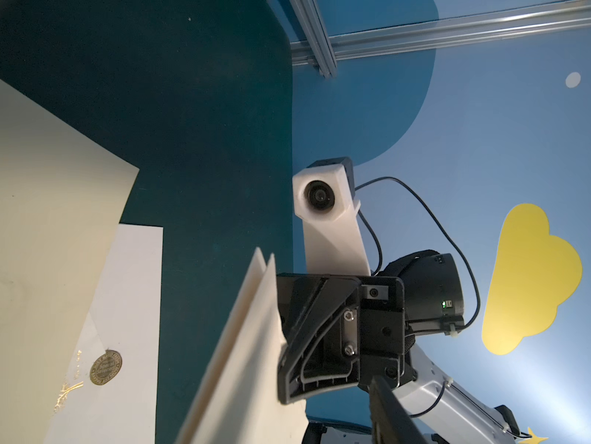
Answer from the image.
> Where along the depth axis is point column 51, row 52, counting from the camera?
18.0 centimeters.
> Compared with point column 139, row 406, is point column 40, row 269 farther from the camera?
No.
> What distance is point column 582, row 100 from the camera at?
48.0 centimeters.
